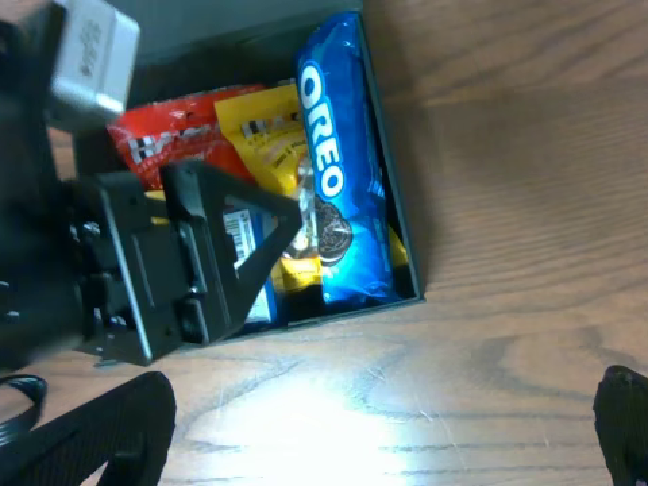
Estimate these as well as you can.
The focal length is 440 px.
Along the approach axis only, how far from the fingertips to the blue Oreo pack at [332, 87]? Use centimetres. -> 20 cm ahead.
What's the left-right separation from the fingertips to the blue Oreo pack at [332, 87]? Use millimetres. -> Roughly 29 mm left.
